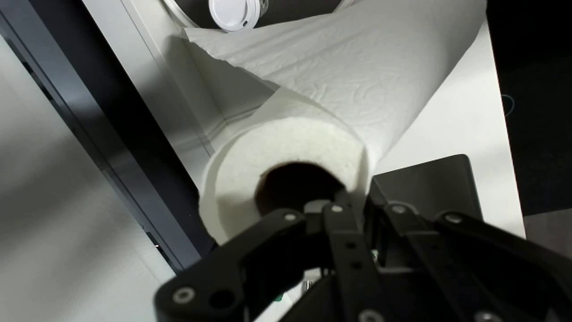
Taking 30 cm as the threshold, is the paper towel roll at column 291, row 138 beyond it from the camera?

no

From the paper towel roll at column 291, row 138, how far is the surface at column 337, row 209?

around 3.9 cm

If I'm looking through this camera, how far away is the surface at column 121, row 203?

around 56.8 cm

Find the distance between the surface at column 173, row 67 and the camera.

around 72.8 cm

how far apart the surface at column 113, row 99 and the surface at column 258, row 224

around 82.4 cm

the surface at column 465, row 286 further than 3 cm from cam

yes

